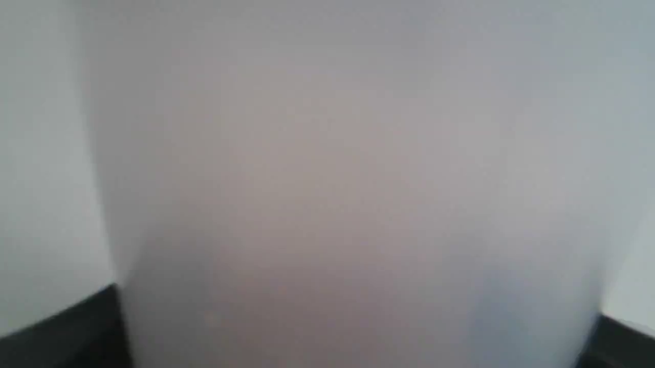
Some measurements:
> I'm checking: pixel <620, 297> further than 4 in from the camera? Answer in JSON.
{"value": true}
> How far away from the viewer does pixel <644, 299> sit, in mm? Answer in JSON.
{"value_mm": 210}
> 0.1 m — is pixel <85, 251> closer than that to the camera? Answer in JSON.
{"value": false}
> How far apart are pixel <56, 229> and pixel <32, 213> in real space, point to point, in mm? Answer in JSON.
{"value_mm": 19}
